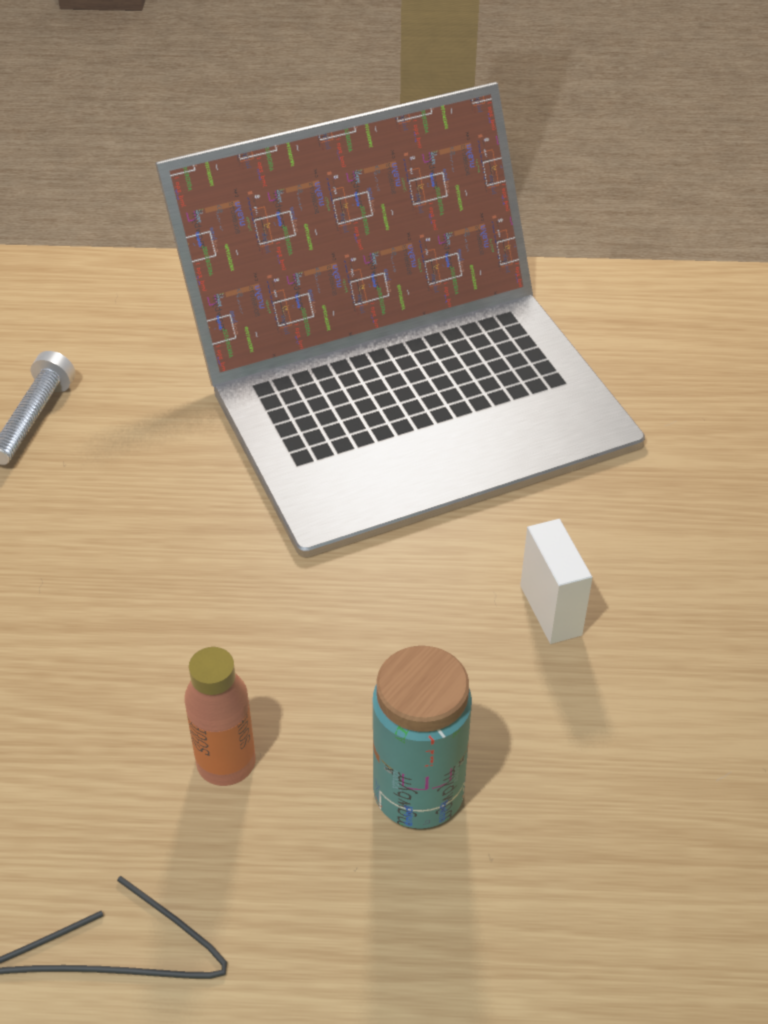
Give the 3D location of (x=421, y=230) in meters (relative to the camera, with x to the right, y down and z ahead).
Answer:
(0.035, -0.262, 1.286)

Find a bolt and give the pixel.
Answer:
(46, 382)

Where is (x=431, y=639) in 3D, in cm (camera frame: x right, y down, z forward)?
(3.7, 9.9, 107.5)

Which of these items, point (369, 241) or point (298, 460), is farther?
point (369, 241)

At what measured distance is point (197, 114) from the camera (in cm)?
329.6

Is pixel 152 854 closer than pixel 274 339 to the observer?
Yes

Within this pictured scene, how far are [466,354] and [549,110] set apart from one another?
7.254 ft

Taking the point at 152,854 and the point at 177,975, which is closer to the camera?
the point at 177,975

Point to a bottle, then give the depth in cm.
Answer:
(219, 718), 92.6 cm

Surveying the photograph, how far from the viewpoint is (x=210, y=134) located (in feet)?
10.625

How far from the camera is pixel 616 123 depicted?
3.273 meters

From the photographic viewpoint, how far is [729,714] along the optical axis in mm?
1028

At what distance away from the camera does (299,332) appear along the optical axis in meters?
1.269

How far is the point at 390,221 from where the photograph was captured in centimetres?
127.3

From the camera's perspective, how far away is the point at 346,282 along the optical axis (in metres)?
1.273

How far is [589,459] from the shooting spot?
1194 millimetres

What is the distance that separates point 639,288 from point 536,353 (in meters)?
0.159

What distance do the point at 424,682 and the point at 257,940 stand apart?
0.206 m

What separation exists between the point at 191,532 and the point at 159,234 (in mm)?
1954
